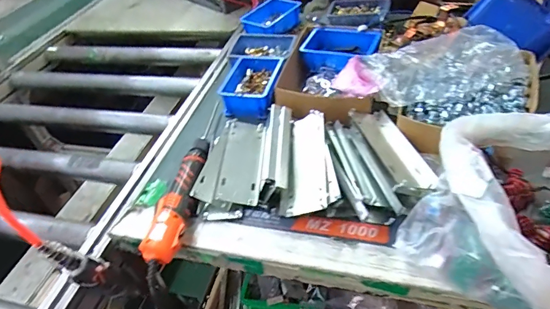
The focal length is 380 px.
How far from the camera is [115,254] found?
1.999ft

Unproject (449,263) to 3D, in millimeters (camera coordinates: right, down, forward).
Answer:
(205, 128, 452)

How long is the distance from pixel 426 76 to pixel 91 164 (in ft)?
2.116

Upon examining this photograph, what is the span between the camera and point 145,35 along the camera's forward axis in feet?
4.164

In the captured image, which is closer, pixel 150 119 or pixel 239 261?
pixel 239 261

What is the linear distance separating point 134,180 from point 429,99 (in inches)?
20.72

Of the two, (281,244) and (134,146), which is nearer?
(281,244)

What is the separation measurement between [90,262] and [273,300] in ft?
1.352

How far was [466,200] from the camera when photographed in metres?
0.444

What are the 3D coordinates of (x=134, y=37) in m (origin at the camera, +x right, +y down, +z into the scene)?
(-0.469, -0.390, 1.277)

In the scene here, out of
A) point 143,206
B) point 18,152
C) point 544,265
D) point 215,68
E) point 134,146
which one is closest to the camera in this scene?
point 544,265

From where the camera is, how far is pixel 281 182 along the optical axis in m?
0.546

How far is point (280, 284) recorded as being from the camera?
806mm

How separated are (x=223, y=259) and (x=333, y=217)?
0.166 meters

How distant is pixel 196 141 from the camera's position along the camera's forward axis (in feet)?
2.260

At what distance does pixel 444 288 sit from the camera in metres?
0.463

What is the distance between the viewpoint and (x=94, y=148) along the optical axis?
122.8 centimetres

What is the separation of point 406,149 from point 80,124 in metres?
0.774

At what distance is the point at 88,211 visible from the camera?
943 millimetres

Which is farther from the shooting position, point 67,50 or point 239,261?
point 67,50

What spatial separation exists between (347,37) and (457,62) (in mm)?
234

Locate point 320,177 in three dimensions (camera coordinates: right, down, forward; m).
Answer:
(0.065, 0.033, 0.551)

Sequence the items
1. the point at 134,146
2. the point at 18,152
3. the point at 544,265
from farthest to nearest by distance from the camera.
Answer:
the point at 134,146, the point at 18,152, the point at 544,265
